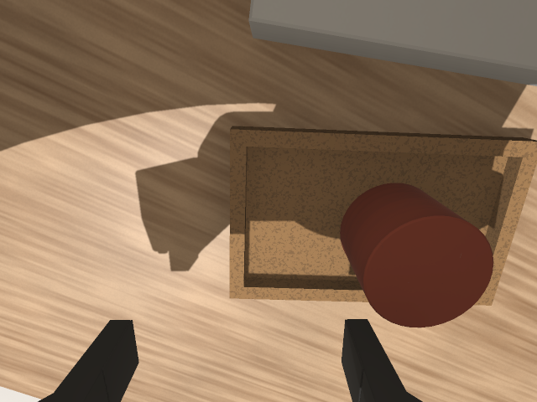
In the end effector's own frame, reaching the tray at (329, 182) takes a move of 4 cm to the right, 5 cm up and 4 cm forward.
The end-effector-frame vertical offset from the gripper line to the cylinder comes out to 4 cm up.
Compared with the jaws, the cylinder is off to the right.
